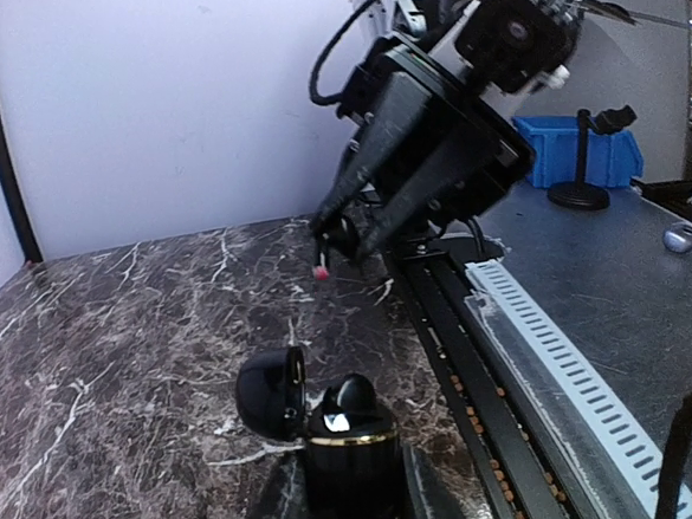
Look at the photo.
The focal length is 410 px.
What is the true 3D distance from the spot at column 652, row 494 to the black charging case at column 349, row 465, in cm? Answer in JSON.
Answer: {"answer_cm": 23.7}
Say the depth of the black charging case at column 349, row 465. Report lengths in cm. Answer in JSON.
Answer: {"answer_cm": 7.5}
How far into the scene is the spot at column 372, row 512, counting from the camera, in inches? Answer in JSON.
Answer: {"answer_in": 2.9}
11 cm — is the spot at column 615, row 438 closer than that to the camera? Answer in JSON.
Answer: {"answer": false}
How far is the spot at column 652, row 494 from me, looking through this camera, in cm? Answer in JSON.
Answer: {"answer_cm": 17.2}
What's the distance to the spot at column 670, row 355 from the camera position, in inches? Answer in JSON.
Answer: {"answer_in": 10.7}
